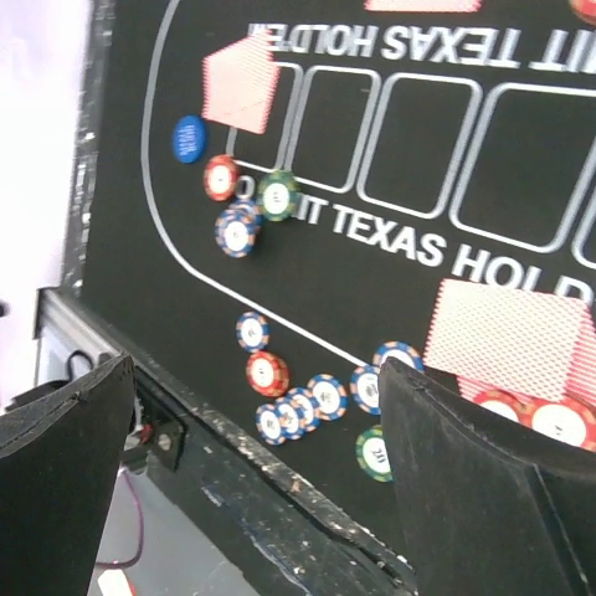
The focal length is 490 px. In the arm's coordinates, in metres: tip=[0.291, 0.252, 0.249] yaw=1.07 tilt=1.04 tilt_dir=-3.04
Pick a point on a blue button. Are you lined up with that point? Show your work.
Blue button: at (190, 129)
Where the gripper would land, going straight down: (504, 315)
Error right in the picture ≈ -0.316 m
Error up in the picture ≈ 0.177 m
Picture right, in the arm's axes = (cos(yaw), sin(yaw)) = (cos(1.07), sin(1.07)) = (0.480, 0.877)
Picture up, in the arm's axes = (-sin(yaw), cos(yaw)) = (-0.877, 0.480)
Move = error right * picture right + error up * picture up = -0.316 * (0.480, 0.877) + 0.177 * (-0.877, 0.480) = (-0.307, -0.192) m
New position = tip + move = (0.291, 0.252) + (-0.307, -0.192) = (-0.016, 0.060) m
Length of the move = sqrt((-0.307)^2 + (-0.192)^2) = 0.362 m
Lined up (within 0.02 m)? 0.362 >= 0.02, so no
